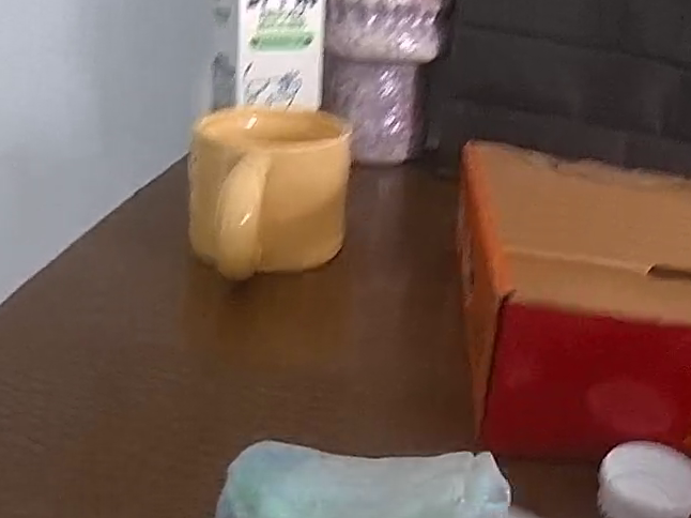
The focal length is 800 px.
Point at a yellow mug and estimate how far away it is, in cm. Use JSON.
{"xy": [271, 208], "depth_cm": 43.5}
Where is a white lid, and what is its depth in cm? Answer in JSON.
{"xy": [653, 491], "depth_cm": 28.3}
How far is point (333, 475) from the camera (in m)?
0.14
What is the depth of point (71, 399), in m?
0.33
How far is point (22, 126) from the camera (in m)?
0.83
